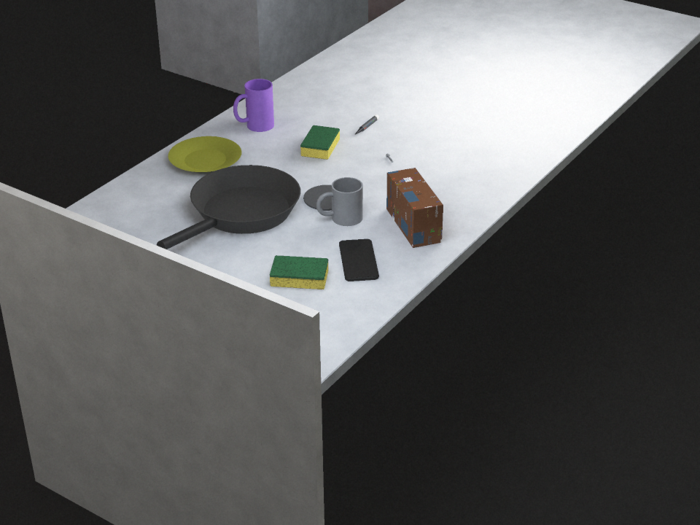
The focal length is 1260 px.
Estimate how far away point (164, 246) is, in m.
2.523
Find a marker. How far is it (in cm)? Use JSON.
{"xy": [367, 124], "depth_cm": 306.5}
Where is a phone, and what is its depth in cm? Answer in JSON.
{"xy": [358, 259], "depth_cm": 258.5}
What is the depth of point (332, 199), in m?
2.693
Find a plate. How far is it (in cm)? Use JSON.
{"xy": [204, 154], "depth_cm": 296.2}
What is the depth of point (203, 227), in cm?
262.1
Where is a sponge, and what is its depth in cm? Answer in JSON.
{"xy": [320, 142], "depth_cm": 295.1}
